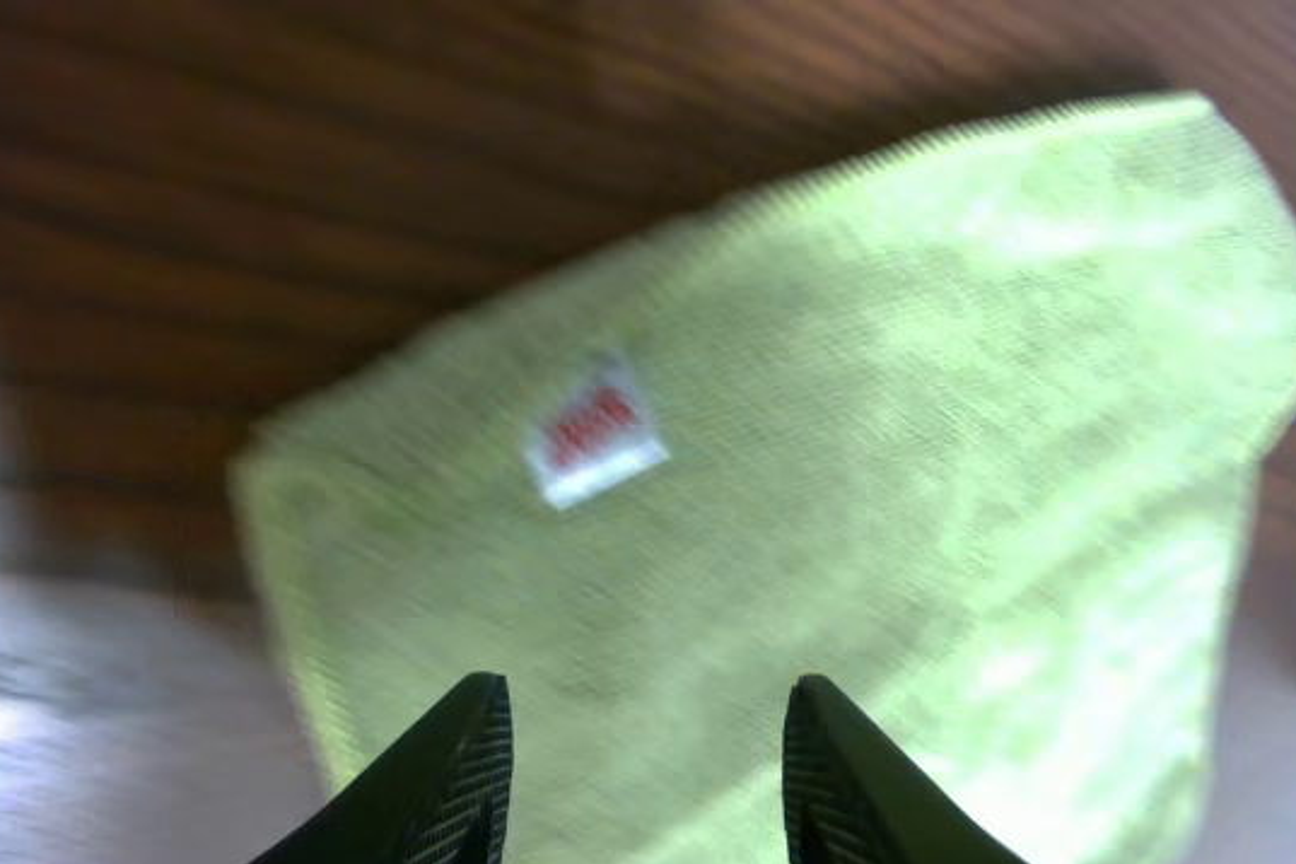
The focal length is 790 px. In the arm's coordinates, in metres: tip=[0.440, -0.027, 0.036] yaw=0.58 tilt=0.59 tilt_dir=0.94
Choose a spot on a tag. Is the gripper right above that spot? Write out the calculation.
Tag: at (597, 435)
Where the gripper would land: (489, 573)
Error right in the image ≈ 0.020 m
Error up in the image ≈ 0.022 m
Image right, in the arm's axes = (cos(yaw), sin(yaw)) = (cos(0.58), sin(0.58)) = (0.836, 0.548)
Image up, in the arm's axes = (-sin(yaw), cos(yaw)) = (-0.548, 0.836)
Move = error right × image right + error up × image up = 0.020 × (0.836, 0.548) + 0.022 × (-0.548, 0.836) = (0.005, 0.029) m
New position = tip + move = (0.440, -0.027) + (0.005, 0.029) = (0.445, 0.002) m
Length of the move = √(0.005² + 0.029²) = 0.029 m
Lined up (within 0.02 m)? 0.029 ≥ 0.02, so no
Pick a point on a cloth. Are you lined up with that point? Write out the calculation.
Cloth: at (877, 483)
Where the gripper would land: (489, 573)
Error right in the image ≈ 0.091 m
Error up in the image ≈ 0.002 m
Image right, in the arm's axes = (cos(yaw), sin(yaw)) = (cos(0.58), sin(0.58)) = (0.836, 0.548)
Image up, in the arm's axes = (-sin(yaw), cos(yaw)) = (-0.548, 0.836)
Move = error right × image right + error up × image up = 0.091 × (0.836, 0.548) + 0.002 × (-0.548, 0.836) = (0.075, 0.052) m
New position = tip + move = (0.440, -0.027) + (0.075, 0.052) = (0.515, 0.025) m
Length of the move = √(0.075² + 0.052²) = 0.091 m
Lined up (within 0.02 m)? 0.091 ≥ 0.02, so no
